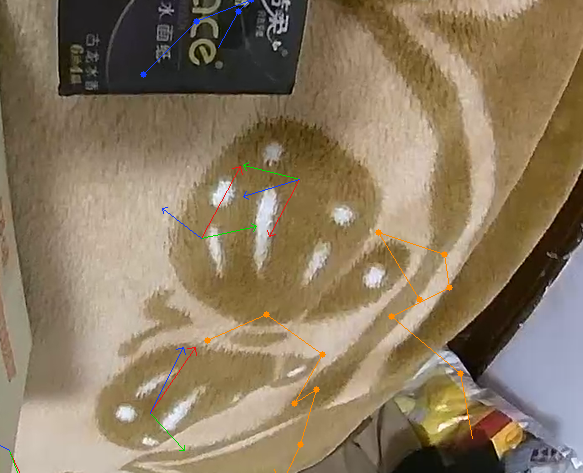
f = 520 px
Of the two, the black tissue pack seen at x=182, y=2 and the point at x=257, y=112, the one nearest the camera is the black tissue pack seen at x=182, y=2.
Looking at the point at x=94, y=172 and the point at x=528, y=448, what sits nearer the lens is the point at x=94, y=172.
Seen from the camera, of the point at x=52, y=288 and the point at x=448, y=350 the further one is the point at x=448, y=350.
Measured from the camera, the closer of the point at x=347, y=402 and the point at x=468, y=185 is the point at x=468, y=185.
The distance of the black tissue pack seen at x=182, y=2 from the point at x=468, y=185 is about 0.160 m.
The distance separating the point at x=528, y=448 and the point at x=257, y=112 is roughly 0.846 m.
